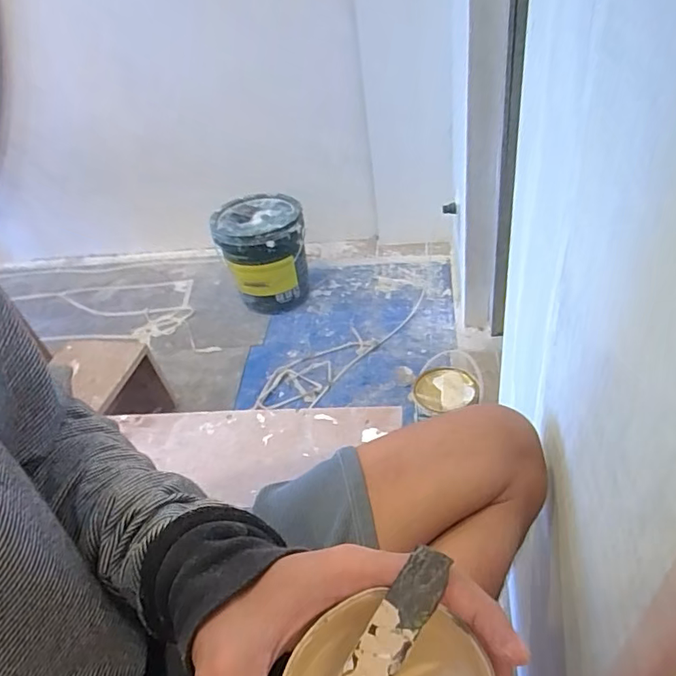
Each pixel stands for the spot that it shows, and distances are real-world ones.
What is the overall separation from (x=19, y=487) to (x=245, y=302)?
1.617 metres

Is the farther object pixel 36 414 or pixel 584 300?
pixel 584 300

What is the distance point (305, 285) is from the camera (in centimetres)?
183.7

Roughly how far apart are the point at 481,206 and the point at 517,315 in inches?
26.91

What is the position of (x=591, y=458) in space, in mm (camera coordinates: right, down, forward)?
(198, 94, 380)

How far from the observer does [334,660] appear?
22.2 cm

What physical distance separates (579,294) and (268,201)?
1483 millimetres

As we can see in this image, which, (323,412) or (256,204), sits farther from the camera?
(256,204)

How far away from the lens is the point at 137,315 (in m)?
1.948

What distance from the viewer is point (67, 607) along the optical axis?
0.864 feet

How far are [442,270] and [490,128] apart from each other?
65.1cm

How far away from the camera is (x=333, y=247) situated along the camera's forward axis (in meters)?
2.119

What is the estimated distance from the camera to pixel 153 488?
29.6 centimetres

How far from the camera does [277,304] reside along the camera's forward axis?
5.933ft

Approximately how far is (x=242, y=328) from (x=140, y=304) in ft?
1.467

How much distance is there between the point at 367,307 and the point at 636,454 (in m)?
1.517

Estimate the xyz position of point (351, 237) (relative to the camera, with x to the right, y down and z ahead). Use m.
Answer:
(0.065, -0.387, 2.098)

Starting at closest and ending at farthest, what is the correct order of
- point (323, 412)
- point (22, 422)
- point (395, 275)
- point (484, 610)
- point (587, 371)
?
point (484, 610) → point (22, 422) → point (587, 371) → point (323, 412) → point (395, 275)

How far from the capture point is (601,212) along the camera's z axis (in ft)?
1.208

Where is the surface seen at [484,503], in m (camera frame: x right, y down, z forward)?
(0.131, 0.146, 0.437)

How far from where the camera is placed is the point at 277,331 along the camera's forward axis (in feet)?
5.868

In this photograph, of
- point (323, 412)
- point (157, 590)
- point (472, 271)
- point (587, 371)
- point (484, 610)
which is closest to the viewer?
point (484, 610)
